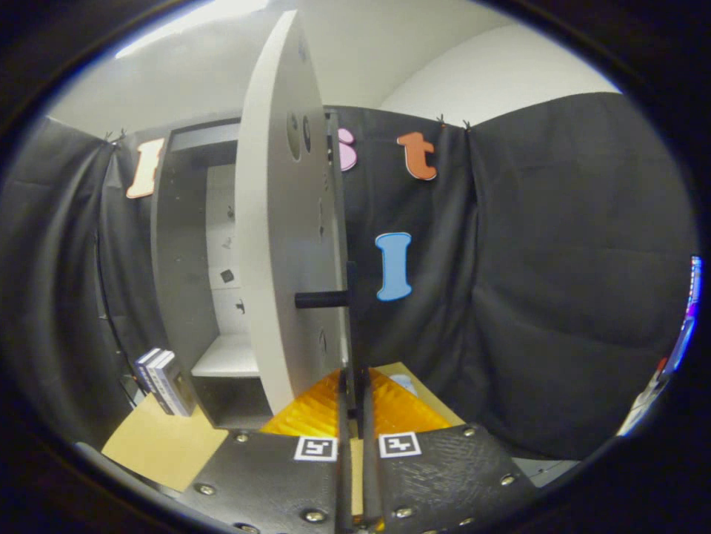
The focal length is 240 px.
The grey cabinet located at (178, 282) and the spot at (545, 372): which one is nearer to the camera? The grey cabinet located at (178, 282).
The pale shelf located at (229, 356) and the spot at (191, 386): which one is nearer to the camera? The spot at (191, 386).
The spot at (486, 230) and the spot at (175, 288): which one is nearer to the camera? The spot at (175, 288).
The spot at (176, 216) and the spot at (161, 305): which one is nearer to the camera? The spot at (161, 305).
